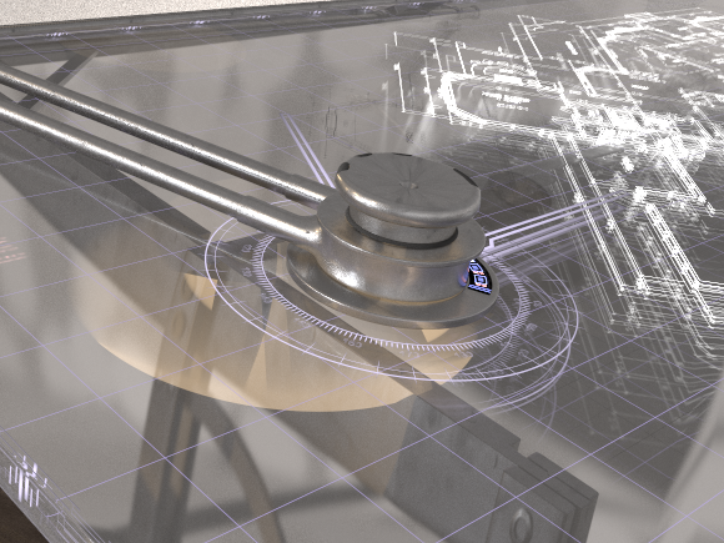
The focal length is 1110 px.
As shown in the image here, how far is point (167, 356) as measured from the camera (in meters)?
0.60

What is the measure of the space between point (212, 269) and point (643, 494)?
0.29 m

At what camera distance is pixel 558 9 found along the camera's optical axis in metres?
1.57

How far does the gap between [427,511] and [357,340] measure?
0.15 m

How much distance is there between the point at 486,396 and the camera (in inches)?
24.4

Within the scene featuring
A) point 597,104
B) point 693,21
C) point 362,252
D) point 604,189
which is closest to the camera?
point 362,252

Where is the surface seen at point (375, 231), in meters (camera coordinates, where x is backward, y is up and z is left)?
(-0.69, 0.02, -0.01)

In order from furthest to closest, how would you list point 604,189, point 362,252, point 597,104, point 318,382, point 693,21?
point 693,21
point 597,104
point 604,189
point 362,252
point 318,382

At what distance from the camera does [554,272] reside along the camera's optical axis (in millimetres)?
779

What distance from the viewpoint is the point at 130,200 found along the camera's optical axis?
77 centimetres

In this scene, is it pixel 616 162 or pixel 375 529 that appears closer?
pixel 375 529

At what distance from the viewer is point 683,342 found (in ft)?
2.35

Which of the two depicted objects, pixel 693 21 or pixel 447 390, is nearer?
pixel 447 390

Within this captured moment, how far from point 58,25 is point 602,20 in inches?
30.9

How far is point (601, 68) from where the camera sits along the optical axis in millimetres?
1308

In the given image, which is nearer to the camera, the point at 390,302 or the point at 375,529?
the point at 375,529

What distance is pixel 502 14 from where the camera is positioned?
1.48 meters

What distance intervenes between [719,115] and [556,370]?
2.13 feet

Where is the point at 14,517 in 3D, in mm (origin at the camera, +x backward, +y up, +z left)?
(-2100, -469, 664)

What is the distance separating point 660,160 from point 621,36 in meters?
0.49

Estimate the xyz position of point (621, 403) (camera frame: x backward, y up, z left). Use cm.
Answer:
(-64, -7, -15)

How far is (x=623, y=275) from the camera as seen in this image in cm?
79

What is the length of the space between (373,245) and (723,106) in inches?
27.7
